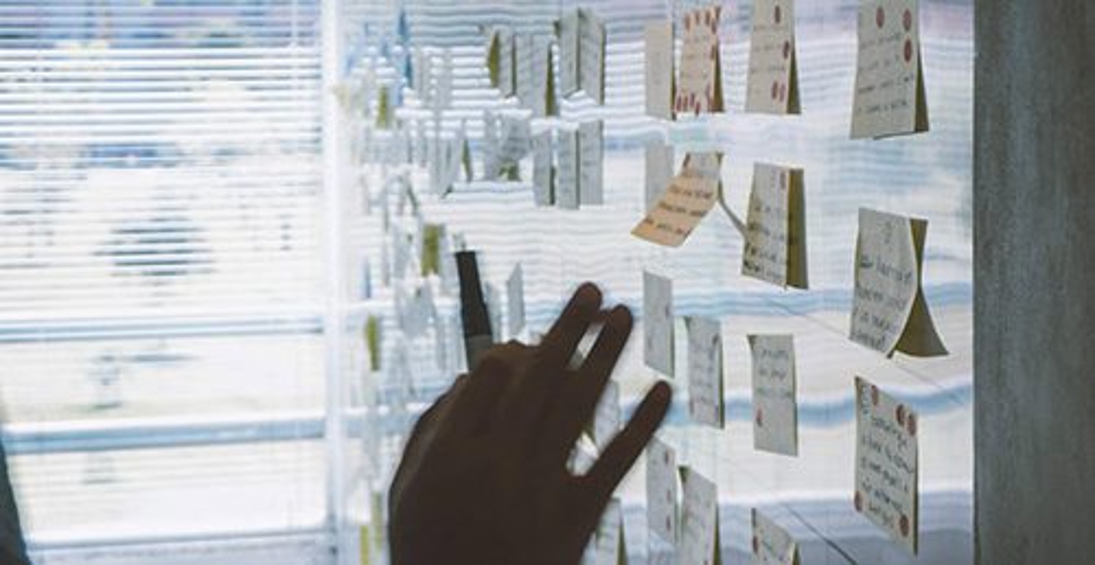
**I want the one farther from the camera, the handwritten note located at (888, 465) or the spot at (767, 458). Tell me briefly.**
the spot at (767, 458)

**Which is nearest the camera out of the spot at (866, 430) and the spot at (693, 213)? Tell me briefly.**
The spot at (866, 430), by the look of it.

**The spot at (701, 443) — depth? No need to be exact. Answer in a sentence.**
That's 6 ft.

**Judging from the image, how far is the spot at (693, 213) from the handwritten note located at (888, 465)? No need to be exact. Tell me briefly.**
Roughly 1 ft in a straight line.

